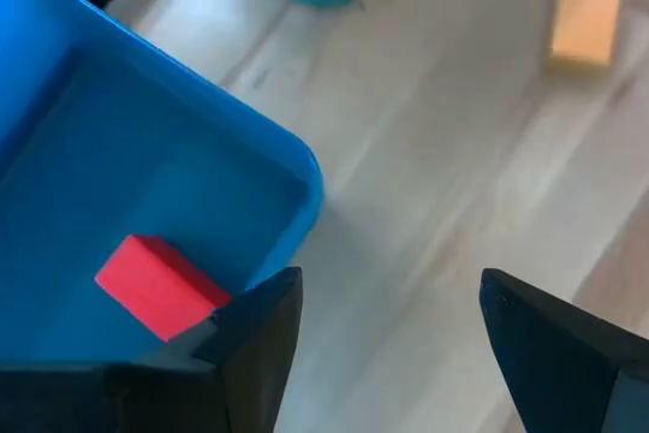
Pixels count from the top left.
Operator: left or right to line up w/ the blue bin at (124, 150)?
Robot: left
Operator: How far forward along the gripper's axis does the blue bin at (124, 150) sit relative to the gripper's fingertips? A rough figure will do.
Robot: 13cm
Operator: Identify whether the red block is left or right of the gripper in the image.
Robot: left
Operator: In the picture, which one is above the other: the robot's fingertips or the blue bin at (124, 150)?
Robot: the blue bin at (124, 150)
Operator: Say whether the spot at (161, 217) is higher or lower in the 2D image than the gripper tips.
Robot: higher
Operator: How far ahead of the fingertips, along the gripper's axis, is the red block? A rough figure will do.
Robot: 7cm
